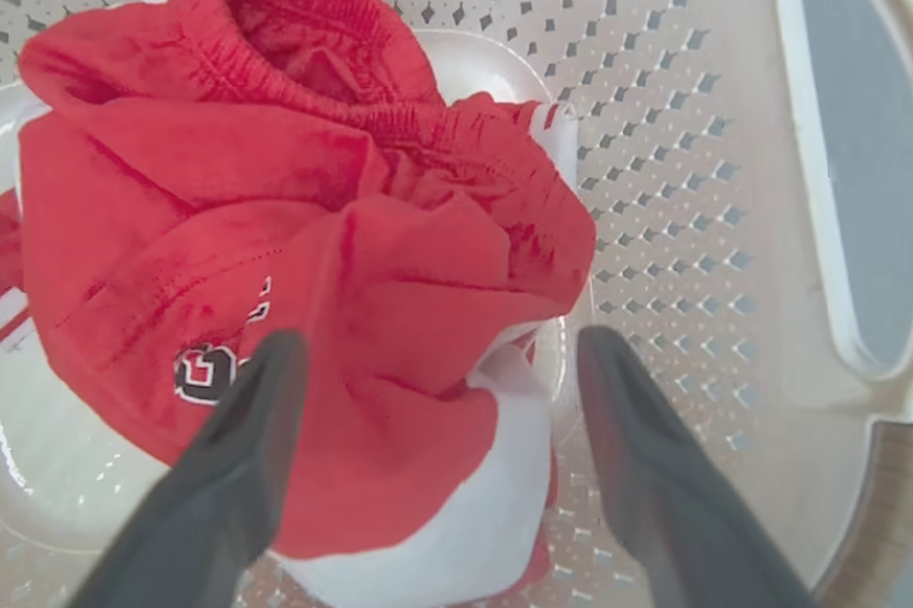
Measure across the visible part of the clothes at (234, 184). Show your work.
Physical size ≈ 19.7 cm
Edge pixels: (48, 29), (552, 450)
Apparent size = √((552 - 48)² + (450 - 29)²) = 657 px
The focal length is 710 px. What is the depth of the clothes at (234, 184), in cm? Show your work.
Depth = focal length · physical size / apparent size = 710 · 19.7 / 657 = 21.3 cm
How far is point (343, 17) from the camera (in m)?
0.243
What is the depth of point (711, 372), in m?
0.227
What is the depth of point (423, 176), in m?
0.222
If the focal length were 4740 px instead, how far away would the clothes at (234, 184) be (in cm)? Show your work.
Depth = focal length · physical size / apparent size = 4740 · 19.7 / 657 = 142.1 cm
